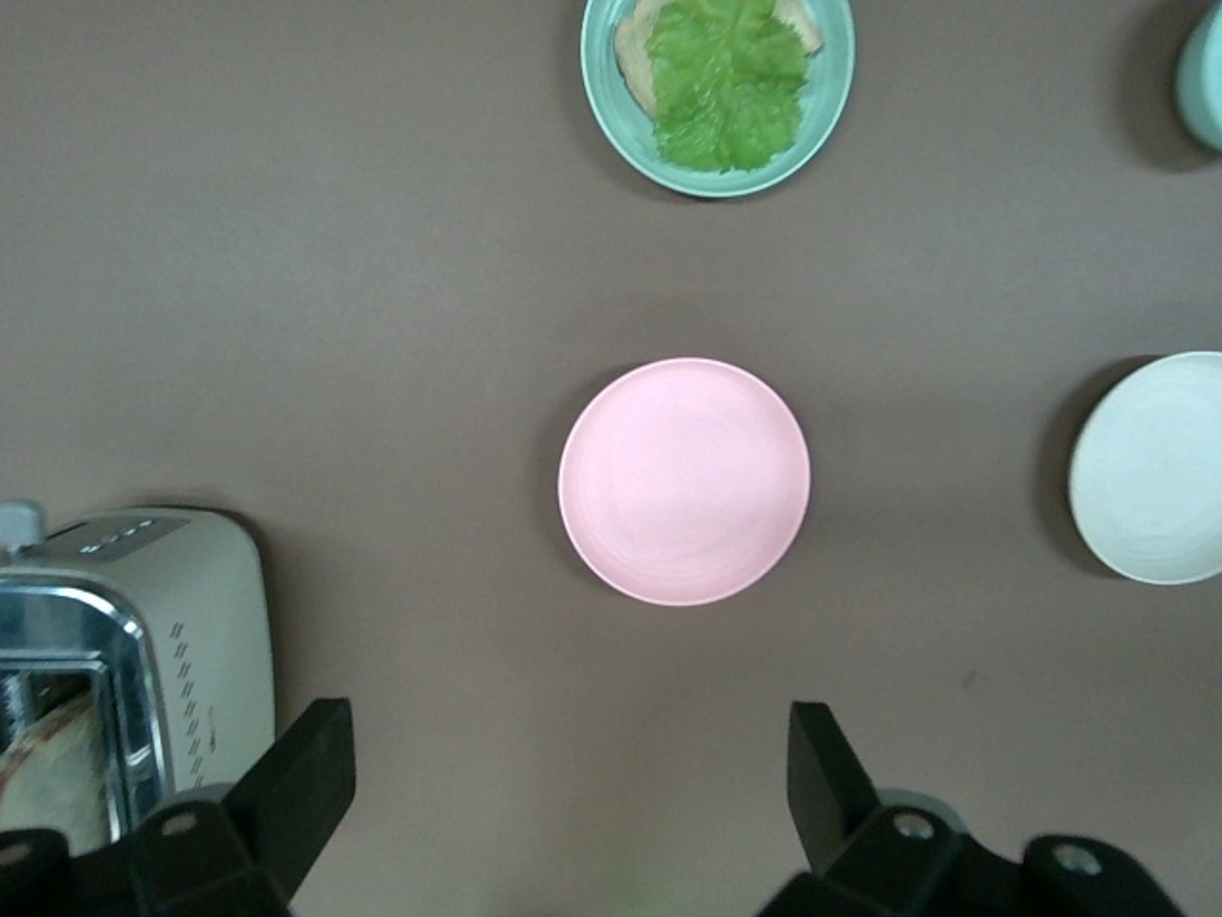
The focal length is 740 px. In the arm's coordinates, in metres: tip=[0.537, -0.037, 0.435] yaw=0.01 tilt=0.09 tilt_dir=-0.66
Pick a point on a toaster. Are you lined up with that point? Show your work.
Toaster: pixel (138, 705)
Spot straight below the gripper: (566, 469)
Offset right in the picture ≈ -0.254 m
Offset up in the picture ≈ -0.110 m
Picture right, in the arm's axes = (cos(yaw), sin(yaw)) = (cos(0.01), sin(0.01)) = (1.000, 0.010)
Picture up, in the arm's axes = (-sin(yaw), cos(yaw)) = (-0.010, 1.000)
Move = offset right · picture right + offset up · picture up = -0.254 · (1.000, 0.010) + (-0.110) · (-0.010, 1.000) = (-0.253, -0.113) m
Goal = tip + move = (0.537, -0.037) + (-0.253, -0.113) = (0.284, -0.150) m
Distance to move = √((-0.253)² + (-0.113)²) = 0.277 m
Lined up (within 0.02 m)? 0.277 ≥ 0.02, so no
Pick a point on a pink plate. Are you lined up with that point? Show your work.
Pink plate: pixel (684, 467)
Spot straight below the gripper: (566, 469)
Offset right in the picture ≈ 0.096 m
Offset up in the picture ≈ -0.002 m
Picture right, in the arm's axes = (cos(yaw), sin(yaw)) = (cos(0.01), sin(0.01)) = (1.000, 0.010)
Picture up, in the arm's axes = (-sin(yaw), cos(yaw)) = (-0.010, 1.000)
Move = offset right · picture right + offset up · picture up = 0.096 · (1.000, 0.010) + (-0.002) · (-0.010, 1.000) = (0.096, -0.001) m
Goal = tip + move = (0.537, -0.037) + (0.096, -0.001) = (0.633, -0.038) m
Distance to move = √(0.096² + (-0.001)²) = 0.096 m
Lined up (within 0.02 m)? 0.096 ≥ 0.02, so no
